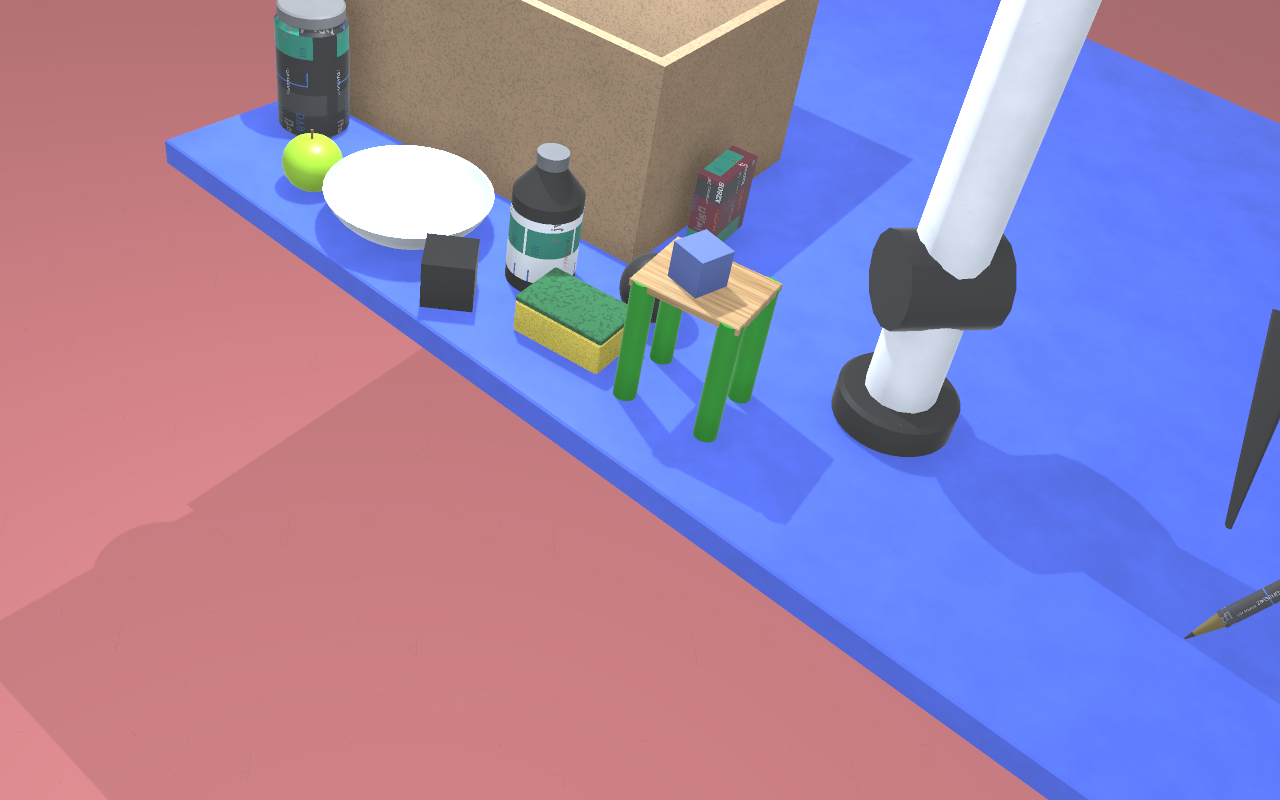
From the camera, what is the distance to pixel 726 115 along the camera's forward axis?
1.323 meters

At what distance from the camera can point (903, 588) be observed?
3.385 ft

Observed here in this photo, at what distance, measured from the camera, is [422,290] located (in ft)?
3.926

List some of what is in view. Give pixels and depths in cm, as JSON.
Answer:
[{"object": "block", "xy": [700, 263], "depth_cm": 104.4}]

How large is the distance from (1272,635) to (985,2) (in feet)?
3.888

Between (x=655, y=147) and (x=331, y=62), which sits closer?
(x=655, y=147)

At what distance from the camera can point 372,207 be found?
4.298ft

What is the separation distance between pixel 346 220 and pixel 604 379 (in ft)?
0.960

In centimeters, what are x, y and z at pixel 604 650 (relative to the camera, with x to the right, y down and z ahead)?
(-5.5, 38.7, 200.4)

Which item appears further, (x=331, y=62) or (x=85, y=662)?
(x=85, y=662)

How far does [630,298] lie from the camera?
42.68 inches

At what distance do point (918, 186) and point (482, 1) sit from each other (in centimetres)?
55.6

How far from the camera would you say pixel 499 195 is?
1367 mm

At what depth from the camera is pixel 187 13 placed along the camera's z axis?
10.888 ft

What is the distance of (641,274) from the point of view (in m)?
1.079

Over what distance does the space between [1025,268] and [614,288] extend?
464mm

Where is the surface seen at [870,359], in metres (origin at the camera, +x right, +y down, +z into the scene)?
(0.211, -0.037, 1.190)

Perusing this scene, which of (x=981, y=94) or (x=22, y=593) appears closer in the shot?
(x=981, y=94)
